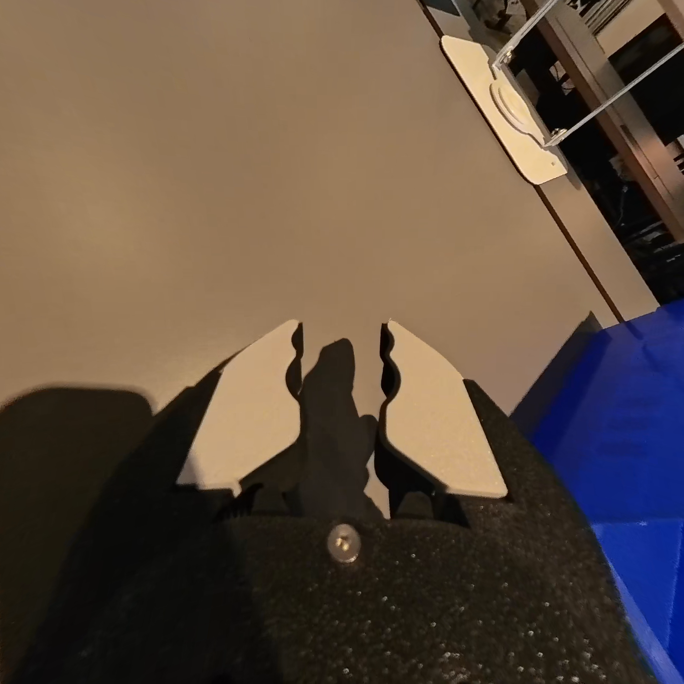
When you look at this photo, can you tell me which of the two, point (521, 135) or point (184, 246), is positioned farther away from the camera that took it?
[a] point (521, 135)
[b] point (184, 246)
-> a
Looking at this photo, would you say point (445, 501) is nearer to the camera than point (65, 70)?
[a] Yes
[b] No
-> a
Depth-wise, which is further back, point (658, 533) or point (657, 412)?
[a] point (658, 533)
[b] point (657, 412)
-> a
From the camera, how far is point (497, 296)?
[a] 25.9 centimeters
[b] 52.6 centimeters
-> a
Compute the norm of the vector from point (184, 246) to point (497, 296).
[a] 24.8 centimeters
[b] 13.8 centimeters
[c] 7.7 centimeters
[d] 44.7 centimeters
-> a
